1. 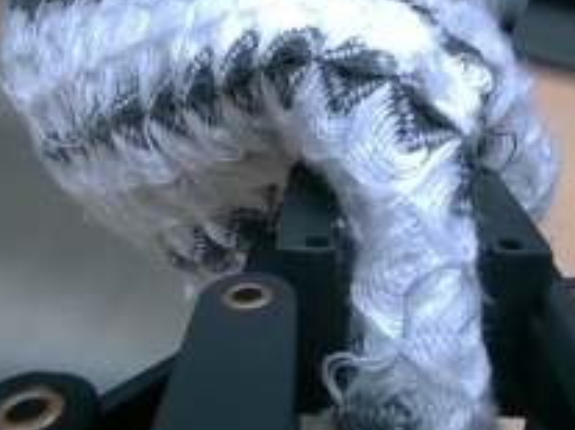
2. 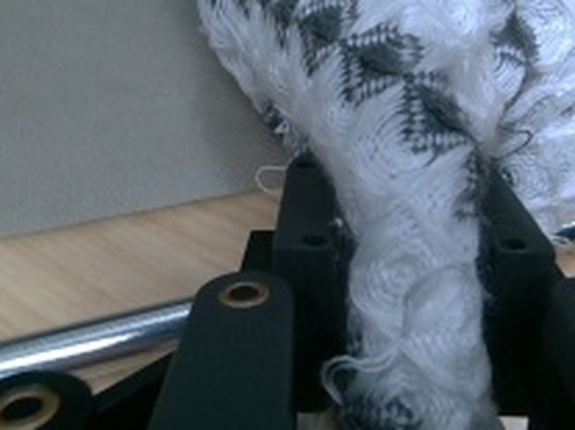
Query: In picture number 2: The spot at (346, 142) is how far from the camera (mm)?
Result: approx. 68 millimetres
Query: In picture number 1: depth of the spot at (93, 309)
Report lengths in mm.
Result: approx. 258 millimetres
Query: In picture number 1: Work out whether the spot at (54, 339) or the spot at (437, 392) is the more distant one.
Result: the spot at (54, 339)
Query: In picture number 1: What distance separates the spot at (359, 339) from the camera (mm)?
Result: approx. 78 millimetres
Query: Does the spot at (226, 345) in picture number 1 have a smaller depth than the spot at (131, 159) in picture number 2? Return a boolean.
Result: true
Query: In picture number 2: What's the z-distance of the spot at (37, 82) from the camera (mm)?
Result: approx. 138 millimetres
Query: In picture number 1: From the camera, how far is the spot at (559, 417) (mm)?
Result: approx. 70 millimetres
